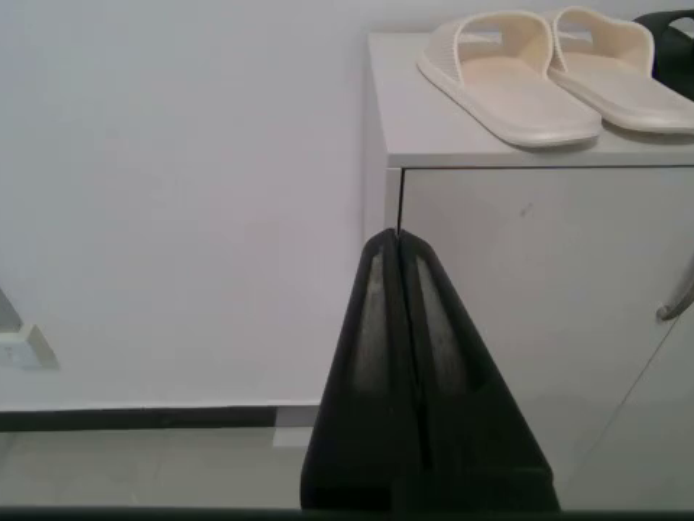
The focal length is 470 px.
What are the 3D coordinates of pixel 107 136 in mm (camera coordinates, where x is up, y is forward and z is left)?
(113, 434, 219)

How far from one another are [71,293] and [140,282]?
84 millimetres

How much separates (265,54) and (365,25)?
0.284 ft

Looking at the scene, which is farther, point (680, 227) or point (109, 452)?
point (109, 452)

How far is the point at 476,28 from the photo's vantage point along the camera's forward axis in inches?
11.27

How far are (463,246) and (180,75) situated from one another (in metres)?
0.298

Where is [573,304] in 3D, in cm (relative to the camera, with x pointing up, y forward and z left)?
(-2.7, 28.7, -14.0)

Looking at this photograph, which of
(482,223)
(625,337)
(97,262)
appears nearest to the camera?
(482,223)

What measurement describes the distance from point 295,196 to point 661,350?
0.338 m

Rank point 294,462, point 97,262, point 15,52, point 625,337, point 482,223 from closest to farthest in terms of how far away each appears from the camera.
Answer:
point 482,223 → point 625,337 → point 15,52 → point 97,262 → point 294,462

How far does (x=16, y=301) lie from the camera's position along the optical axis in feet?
1.809

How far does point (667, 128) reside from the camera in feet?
0.714

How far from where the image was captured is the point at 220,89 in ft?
1.356

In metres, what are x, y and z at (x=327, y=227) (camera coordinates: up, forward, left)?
(0.034, 0.498, 0.021)

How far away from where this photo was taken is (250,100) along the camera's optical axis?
420mm

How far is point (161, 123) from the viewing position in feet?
1.410

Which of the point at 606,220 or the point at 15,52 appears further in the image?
the point at 15,52

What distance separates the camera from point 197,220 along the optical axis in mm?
491

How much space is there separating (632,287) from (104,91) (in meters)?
0.436

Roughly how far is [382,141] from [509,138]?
6.0 cm

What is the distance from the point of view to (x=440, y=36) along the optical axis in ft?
0.902

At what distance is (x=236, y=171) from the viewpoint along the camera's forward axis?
1.505ft

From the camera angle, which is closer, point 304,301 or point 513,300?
point 513,300
